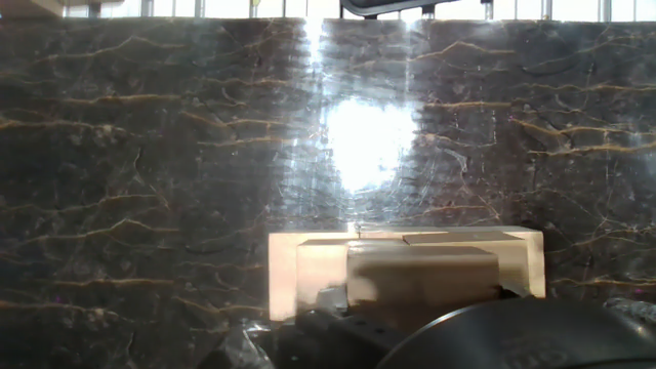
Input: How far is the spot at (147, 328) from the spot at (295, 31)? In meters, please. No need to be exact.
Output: Around 0.26 m
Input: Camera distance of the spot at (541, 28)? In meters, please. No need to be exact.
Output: Around 0.36 m
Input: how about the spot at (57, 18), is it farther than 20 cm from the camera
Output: Yes
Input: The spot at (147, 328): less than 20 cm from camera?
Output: No
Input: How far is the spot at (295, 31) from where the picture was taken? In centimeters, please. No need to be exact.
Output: Around 37 cm
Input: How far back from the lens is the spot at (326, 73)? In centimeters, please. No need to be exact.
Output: Around 37 cm
